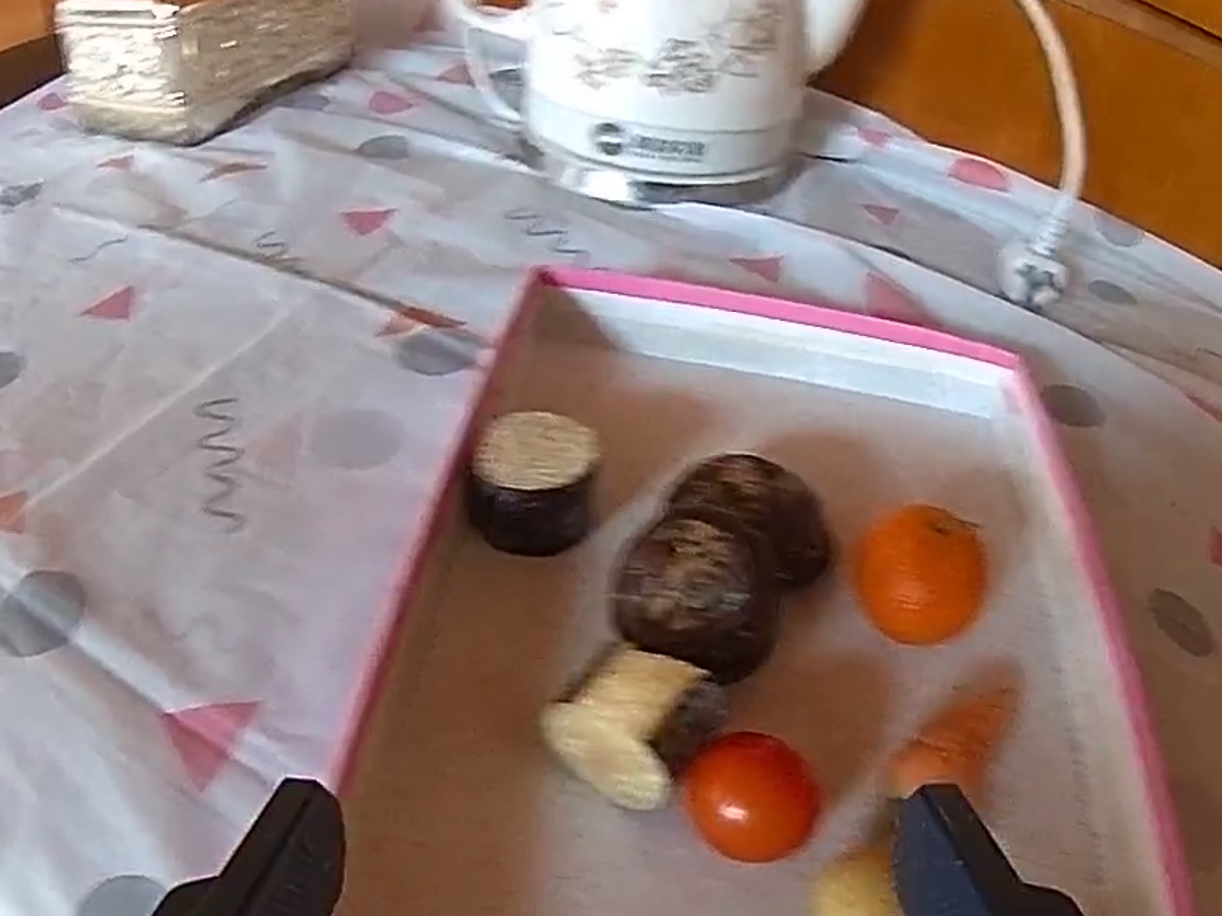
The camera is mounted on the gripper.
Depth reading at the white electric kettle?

~380mm

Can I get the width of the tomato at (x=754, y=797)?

~27mm

